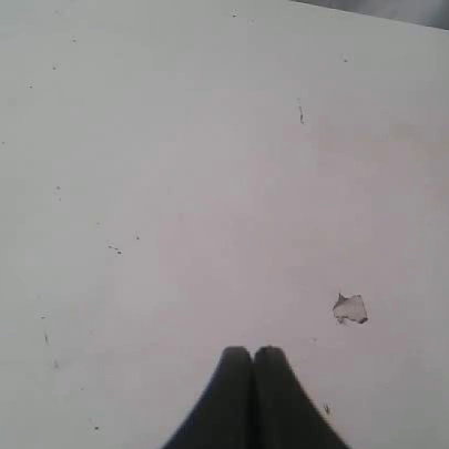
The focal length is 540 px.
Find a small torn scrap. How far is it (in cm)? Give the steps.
Location: (349, 307)
Endpoints: (333, 308), (365, 308)
Size in pixels = 365 - 333 = 32 px
Actual size ≈ 2.0 cm
Depth = focal length × actual size / size in pixels = 540 × 2.0 / 32 = 33.8 cm
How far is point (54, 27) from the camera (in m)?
0.51
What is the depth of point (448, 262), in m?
0.36
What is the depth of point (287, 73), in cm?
52.2
